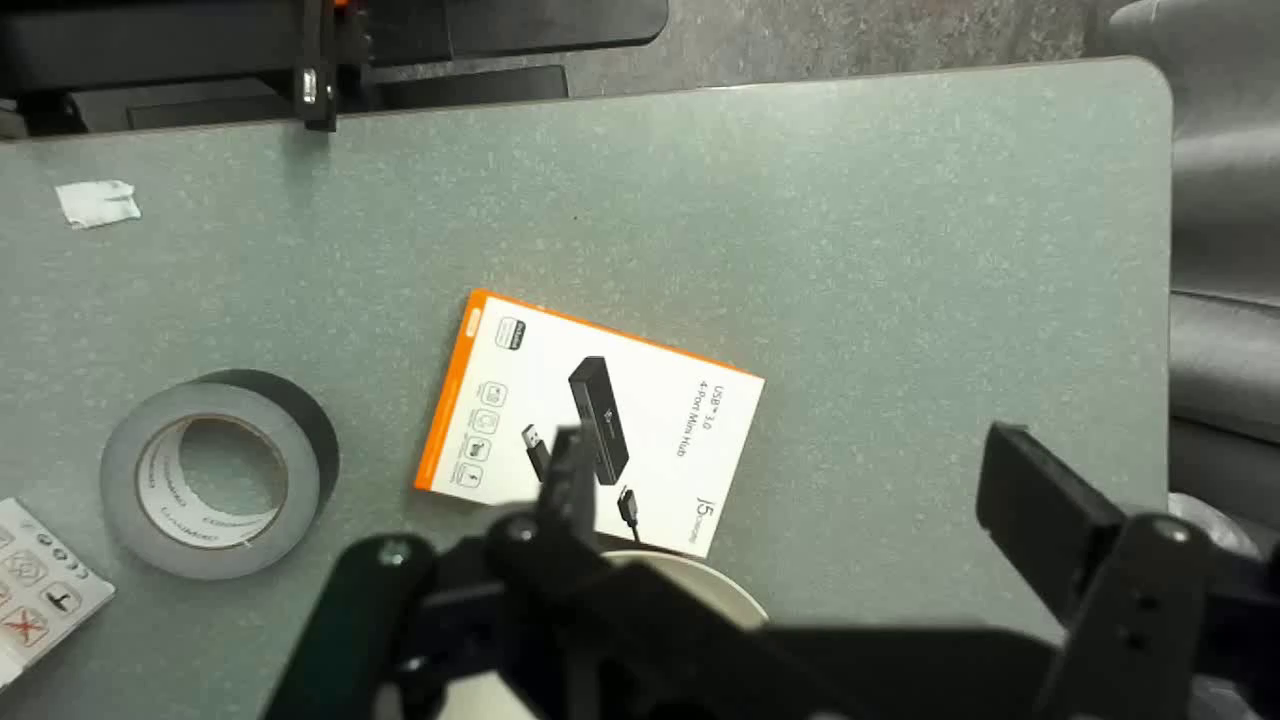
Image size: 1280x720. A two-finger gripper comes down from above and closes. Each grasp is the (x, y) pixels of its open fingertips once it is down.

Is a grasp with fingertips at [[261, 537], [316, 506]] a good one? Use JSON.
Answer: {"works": false, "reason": "too_narrow"}

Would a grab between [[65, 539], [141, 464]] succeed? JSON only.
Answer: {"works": false, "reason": "finger_hits_object"}

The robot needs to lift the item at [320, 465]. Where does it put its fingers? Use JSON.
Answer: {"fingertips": [[133, 395], [194, 452]]}

